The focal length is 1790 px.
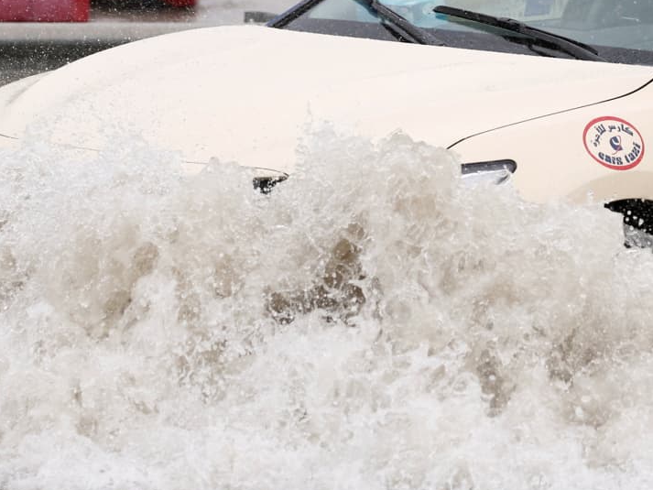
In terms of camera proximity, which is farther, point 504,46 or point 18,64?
point 18,64

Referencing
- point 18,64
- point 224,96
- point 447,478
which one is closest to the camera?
point 447,478

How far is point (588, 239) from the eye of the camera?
13.7 feet

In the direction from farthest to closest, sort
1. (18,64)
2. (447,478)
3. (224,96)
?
1. (18,64)
2. (224,96)
3. (447,478)

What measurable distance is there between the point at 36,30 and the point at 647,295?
5.90 metres

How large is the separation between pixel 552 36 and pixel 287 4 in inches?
408

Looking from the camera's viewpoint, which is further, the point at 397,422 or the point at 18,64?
the point at 18,64

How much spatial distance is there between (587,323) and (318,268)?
0.66 meters

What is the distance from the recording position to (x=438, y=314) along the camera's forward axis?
4175mm

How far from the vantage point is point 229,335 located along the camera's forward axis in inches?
168

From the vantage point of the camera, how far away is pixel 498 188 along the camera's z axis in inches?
164

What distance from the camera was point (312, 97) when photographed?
4558mm

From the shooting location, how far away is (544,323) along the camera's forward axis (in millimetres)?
4244

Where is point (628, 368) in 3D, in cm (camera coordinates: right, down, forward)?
(72, 30, 426)

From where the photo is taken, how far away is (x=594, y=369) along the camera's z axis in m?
4.28

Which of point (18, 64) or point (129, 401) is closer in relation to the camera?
point (129, 401)

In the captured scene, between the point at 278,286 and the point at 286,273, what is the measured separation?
35 mm

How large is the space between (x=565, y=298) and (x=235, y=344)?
792 mm

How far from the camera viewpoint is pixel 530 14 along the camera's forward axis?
17.3ft

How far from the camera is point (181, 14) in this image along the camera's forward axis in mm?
14004

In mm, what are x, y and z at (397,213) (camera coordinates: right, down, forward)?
(166, -73, 4204)

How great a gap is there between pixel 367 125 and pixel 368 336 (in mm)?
541

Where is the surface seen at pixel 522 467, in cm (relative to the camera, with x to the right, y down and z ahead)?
(43, 49, 395)
